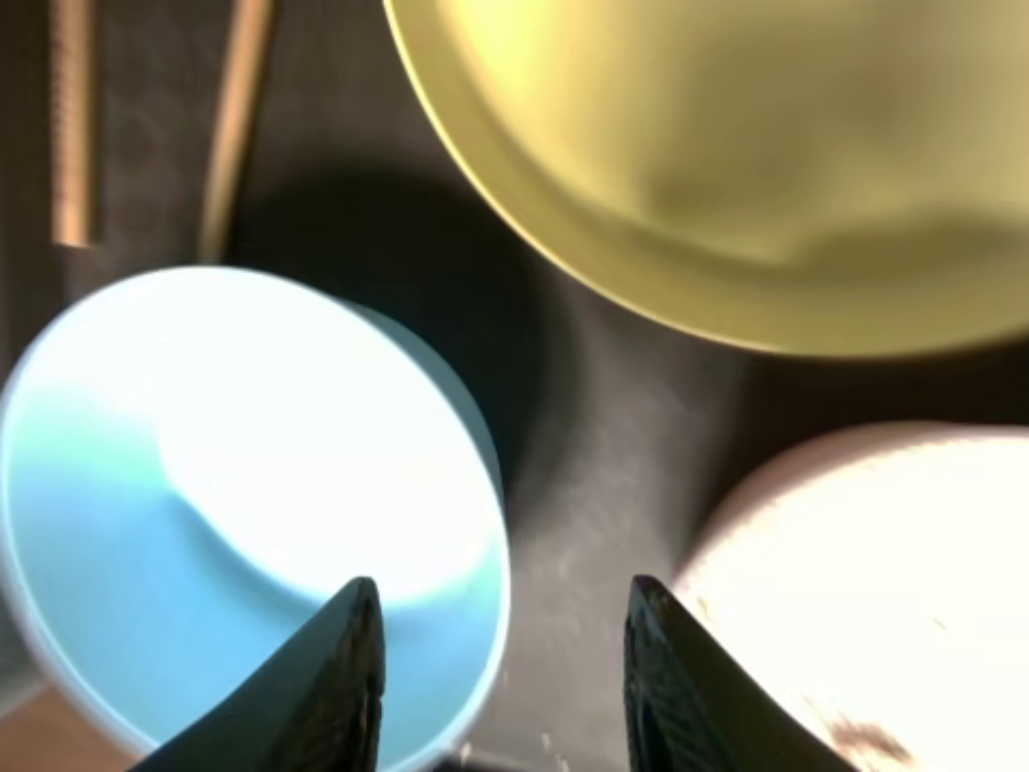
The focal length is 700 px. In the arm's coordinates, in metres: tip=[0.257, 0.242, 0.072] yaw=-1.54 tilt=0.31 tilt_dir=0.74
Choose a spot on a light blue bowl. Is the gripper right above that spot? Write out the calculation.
Light blue bowl: at (151, 614)
Going straight down, the gripper lands at: (566, 458)
Gap right in the image ≈ -0.105 m
Gap up in the image ≈ -0.044 m
Image right, in the arm's axes = (cos(yaw), sin(yaw)) = (cos(-1.54), sin(-1.54)) = (0.031, -1.000)
Image up, in the arm's axes = (-sin(yaw), cos(yaw)) = (1.000, 0.031)
Move = gap right * image right + gap up * image up = -0.105 * (0.031, -1.000) + (-0.044) * (1.000, 0.031) = (-0.047, 0.104) m
Target = tip + move = (0.257, 0.242) + (-0.047, 0.104) = (0.210, 0.346) m
Length of the move = sqrt((-0.047)^2 + 0.104^2) = 0.114 m
Lined up (within 0.02 m)? 0.114 >= 0.02, so no
